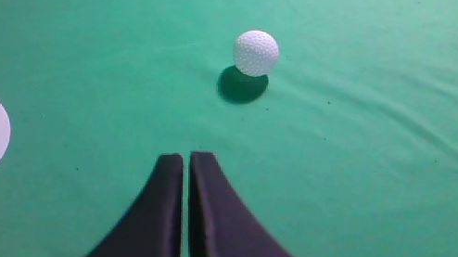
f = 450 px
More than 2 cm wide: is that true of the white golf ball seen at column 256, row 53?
yes
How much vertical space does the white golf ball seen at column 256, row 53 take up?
approximately 3.8 cm
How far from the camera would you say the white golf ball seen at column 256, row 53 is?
approximately 37.6 cm
